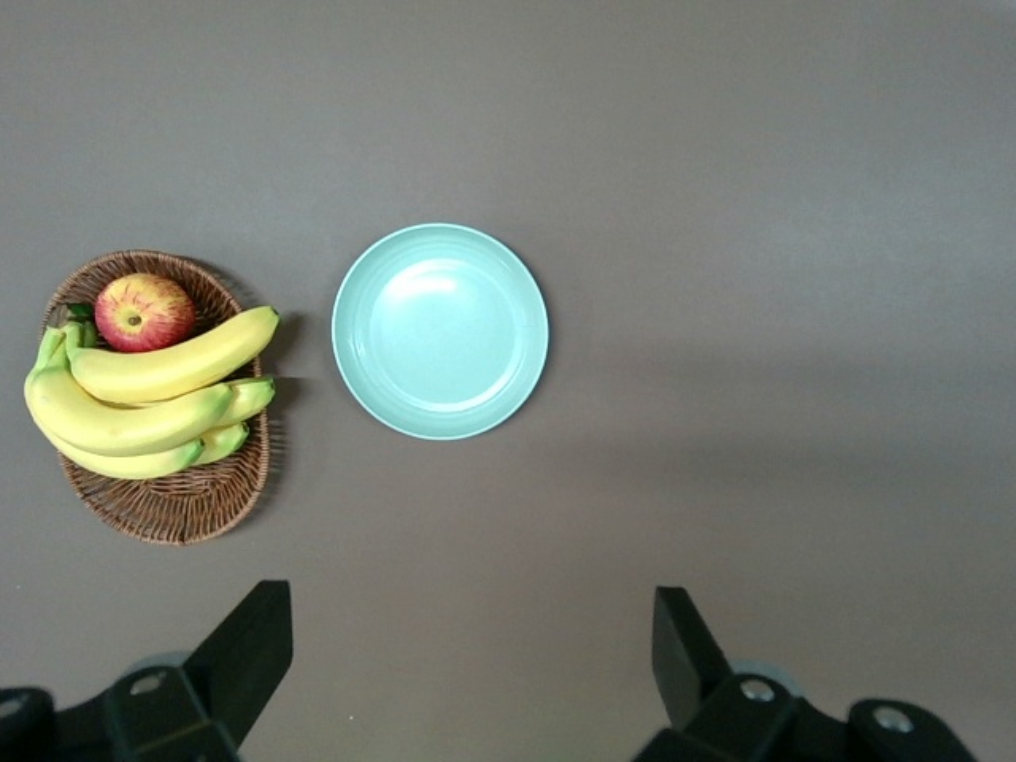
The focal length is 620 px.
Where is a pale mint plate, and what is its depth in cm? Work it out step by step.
Pixel: (438, 332)
Opposite edges: (332, 332), (550, 332)
Apparent size = 550 - 332 = 218 px
Actual size ≈ 20.0 cm
Depth = focal length · actual size / apparent size = 620 · 20.0 / 218 = 56.9 cm
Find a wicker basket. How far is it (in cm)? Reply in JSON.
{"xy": [175, 500], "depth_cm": 60.7}
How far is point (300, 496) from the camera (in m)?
0.616
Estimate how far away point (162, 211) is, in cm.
57.0
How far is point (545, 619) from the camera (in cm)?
63.5
